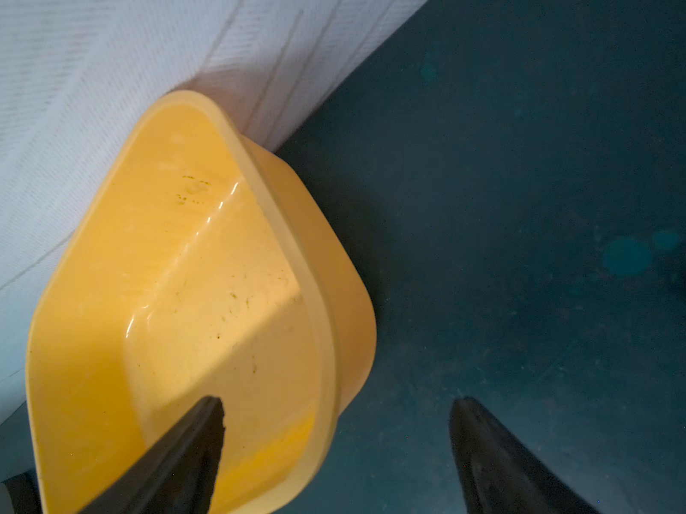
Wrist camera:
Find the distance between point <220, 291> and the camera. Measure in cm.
Approx. 19.9 centimetres.

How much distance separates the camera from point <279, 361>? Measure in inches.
Approx. 6.8 inches.

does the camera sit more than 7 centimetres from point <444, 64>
Yes.

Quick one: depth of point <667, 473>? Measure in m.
Approx. 0.103 metres.

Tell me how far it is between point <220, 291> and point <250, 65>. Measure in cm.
Approx. 13.3 centimetres.

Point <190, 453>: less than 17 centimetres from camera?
Yes.

